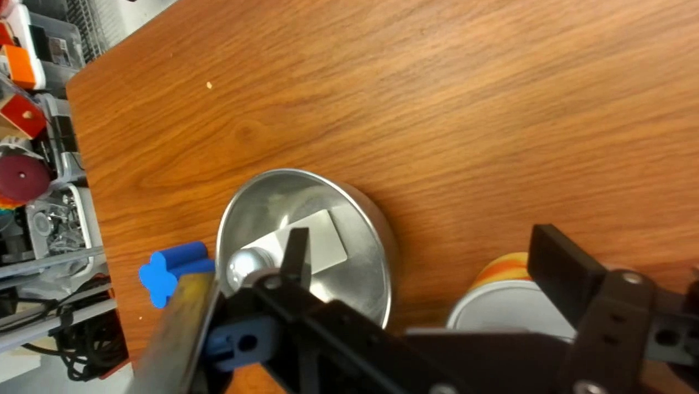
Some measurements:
Q: From where this photo was taken, how far away is the point at (547,145)?
1) 20.9 centimetres 2) 9.6 centimetres
A: 1
Q: At what distance from the camera does the point at (343,104) appear?
1) 16.7 centimetres 2) 26.3 centimetres
A: 2
Q: How far away from the viewer does the point at (359,278) sit?
1) 17.3 centimetres 2) 42.9 centimetres 3) 27.2 centimetres
A: 3
Q: Could you estimate how far the point at (372,377) is from the camera?
1) 7.6 centimetres 2) 14.3 centimetres
A: 1
Q: Depth estimate for the point at (256,116), please.
1) 118.9 centimetres 2) 59.5 centimetres 3) 29.7 centimetres 4) 14.9 centimetres
A: 3
